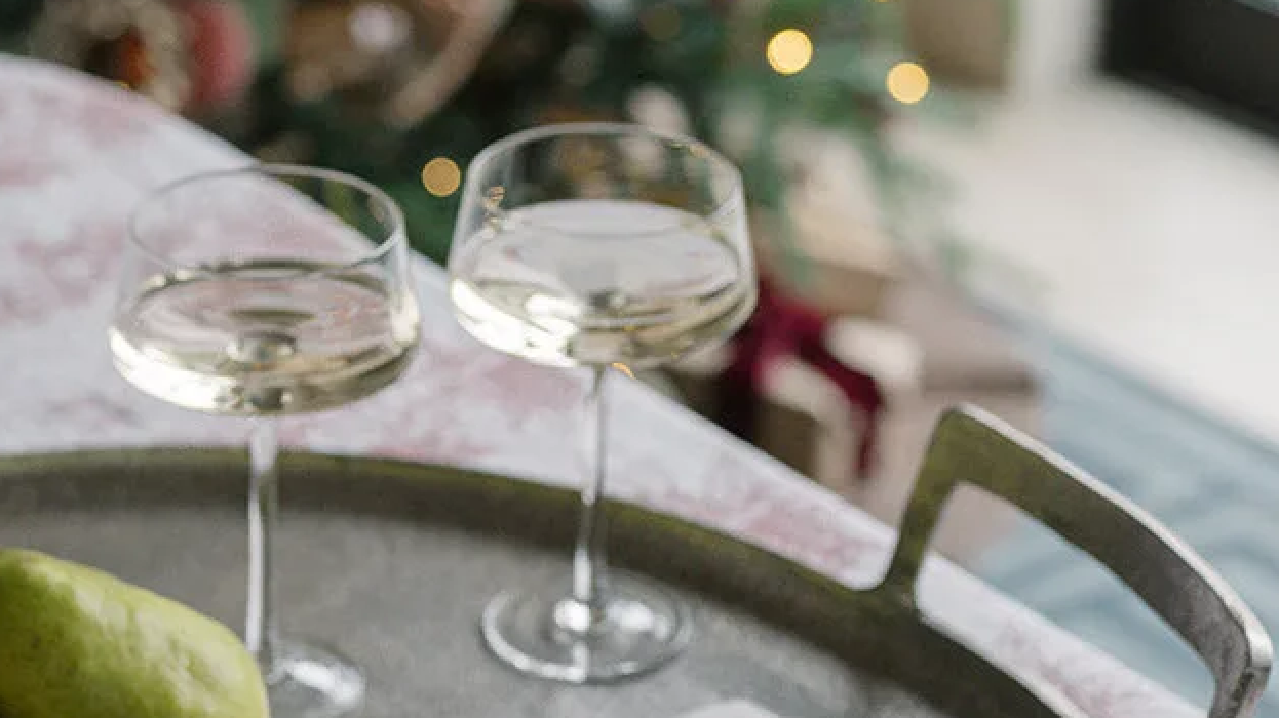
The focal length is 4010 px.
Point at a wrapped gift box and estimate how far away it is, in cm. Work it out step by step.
Location: (910, 401)
Edge pixels: (696, 409), (1033, 380)
Span in the image = √((1033 − 696)² + (409 − 380)²) = 338 px
Real span ≈ 16.2 cm
Depth = focal length × real span ÷ span in the image = 4010 × 16.2 ÷ 338 = 192.2 cm
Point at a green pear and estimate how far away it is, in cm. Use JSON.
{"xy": [109, 696], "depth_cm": 106.1}
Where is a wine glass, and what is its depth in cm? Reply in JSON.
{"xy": [267, 351], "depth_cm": 113.8}
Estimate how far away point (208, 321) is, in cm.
115.6
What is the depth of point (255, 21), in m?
2.18
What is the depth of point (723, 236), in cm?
114.6
